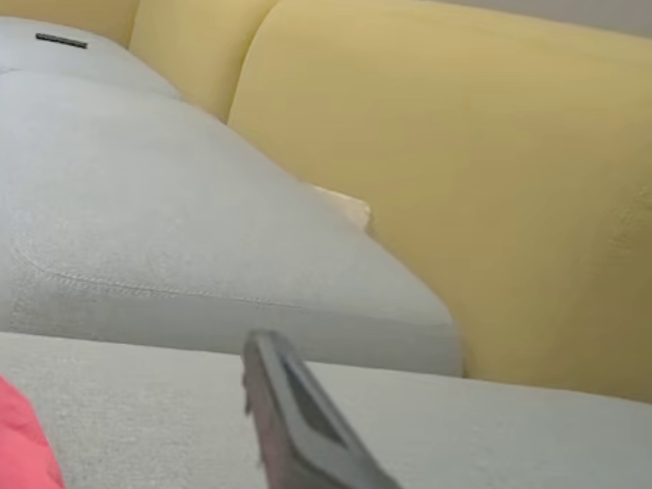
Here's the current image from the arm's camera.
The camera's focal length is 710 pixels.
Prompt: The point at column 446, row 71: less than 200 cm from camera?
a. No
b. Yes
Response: b. Yes

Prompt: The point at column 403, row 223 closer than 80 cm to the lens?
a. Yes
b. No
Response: b. No

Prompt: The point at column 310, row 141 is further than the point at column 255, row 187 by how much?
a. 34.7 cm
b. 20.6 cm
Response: a. 34.7 cm

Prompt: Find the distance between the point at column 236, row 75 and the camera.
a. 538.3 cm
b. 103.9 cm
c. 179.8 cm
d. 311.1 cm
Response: c. 179.8 cm

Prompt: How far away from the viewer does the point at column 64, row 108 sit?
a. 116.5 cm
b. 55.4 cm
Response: a. 116.5 cm

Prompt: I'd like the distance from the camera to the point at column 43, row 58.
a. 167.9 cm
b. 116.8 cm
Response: a. 167.9 cm

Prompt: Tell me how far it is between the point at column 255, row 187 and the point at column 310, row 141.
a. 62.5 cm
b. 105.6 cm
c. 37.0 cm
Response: c. 37.0 cm

